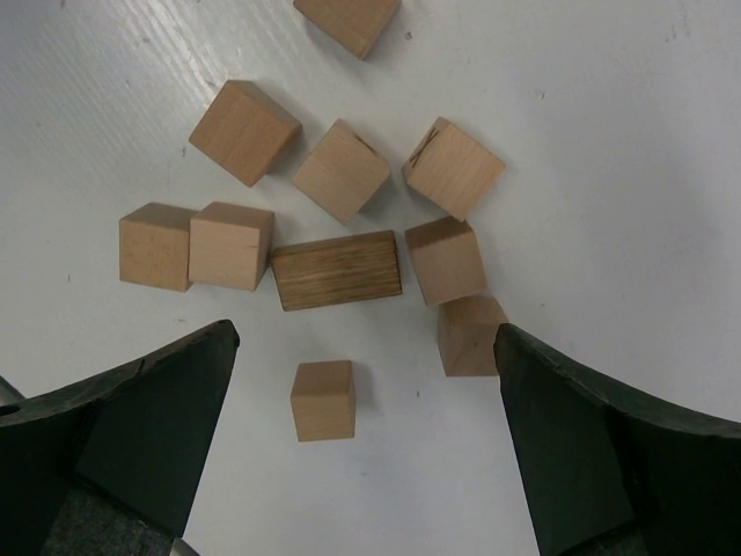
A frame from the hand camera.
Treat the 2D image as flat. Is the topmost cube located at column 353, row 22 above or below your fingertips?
above
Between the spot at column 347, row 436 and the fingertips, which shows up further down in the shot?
the spot at column 347, row 436
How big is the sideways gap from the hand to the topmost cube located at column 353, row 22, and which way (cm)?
left by 0.5 centimetres
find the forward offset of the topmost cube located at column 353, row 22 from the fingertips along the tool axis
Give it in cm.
9.4 centimetres
